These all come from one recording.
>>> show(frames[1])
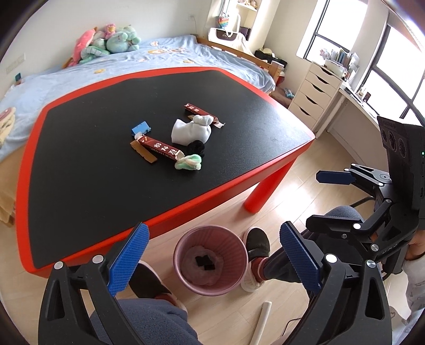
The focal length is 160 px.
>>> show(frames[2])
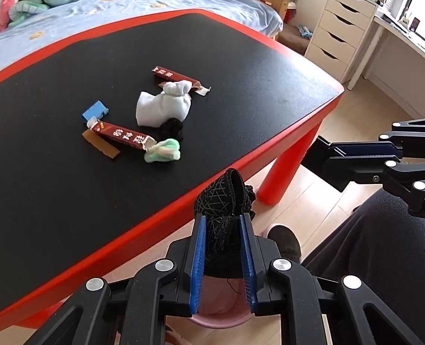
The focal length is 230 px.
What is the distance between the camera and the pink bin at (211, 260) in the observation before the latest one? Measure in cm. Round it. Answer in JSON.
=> {"result_cm": 56}
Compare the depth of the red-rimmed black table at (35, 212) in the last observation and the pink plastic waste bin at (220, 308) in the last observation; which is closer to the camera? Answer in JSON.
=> {"result": "red-rimmed black table"}
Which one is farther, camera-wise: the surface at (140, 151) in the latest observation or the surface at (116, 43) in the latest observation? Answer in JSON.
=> {"result": "surface at (116, 43) in the latest observation"}
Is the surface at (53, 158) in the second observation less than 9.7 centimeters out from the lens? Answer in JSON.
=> {"result": false}
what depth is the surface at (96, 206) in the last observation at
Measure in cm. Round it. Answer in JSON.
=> {"result_cm": 19}
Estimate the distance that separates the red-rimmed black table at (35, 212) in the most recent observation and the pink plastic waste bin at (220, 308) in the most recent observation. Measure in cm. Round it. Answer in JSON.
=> {"result_cm": 50}
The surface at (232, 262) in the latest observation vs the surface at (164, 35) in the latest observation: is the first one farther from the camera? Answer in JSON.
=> {"result": false}
